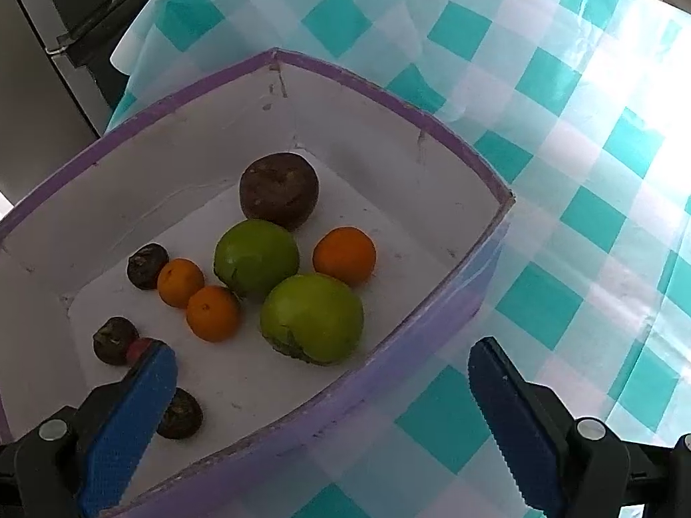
**Question:** width of the large round green fruit near (312, 316)? I need it in centimetres. No need to be exact. Number only.
**Answer:** 6

**Question:** please estimate depth for the cloth near (674, 279)
I need it in centimetres. No need to be exact. Number only.
**Answer:** 27

**Question:** What's the camera's distance to the large round green fruit near (312, 316)? I need it in centimetres. No need to be exact. Number only.
**Answer:** 24

**Question:** What is the depth value of the small dark fruit near (149, 259)? I need it in centimetres. No need to be exact. Number only.
**Answer:** 33

